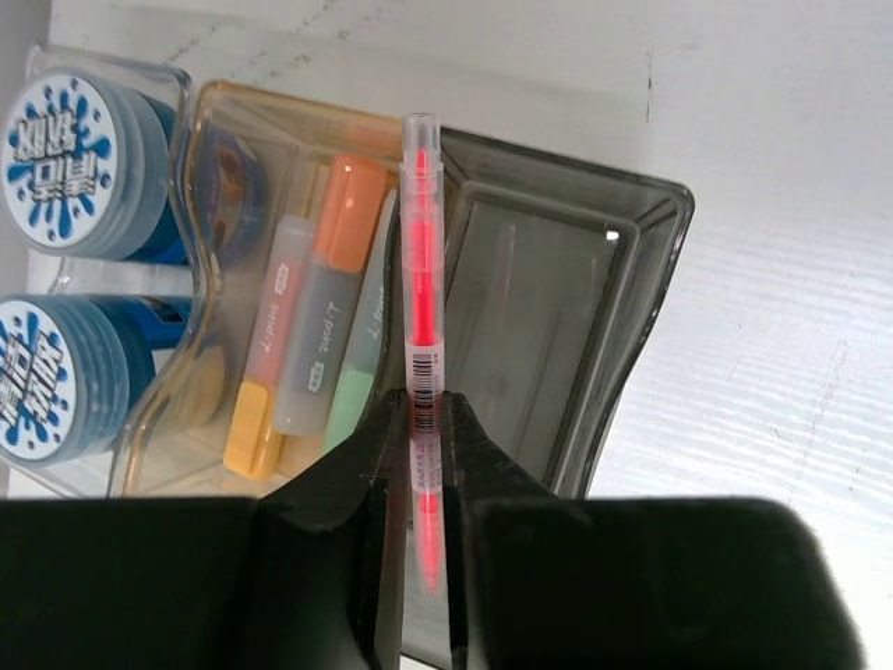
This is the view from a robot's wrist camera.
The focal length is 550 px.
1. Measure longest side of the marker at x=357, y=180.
Around 115 mm
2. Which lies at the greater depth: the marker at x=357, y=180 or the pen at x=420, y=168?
The marker
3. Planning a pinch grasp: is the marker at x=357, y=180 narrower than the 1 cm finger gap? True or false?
False
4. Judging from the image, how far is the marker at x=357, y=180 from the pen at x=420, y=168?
Around 106 mm
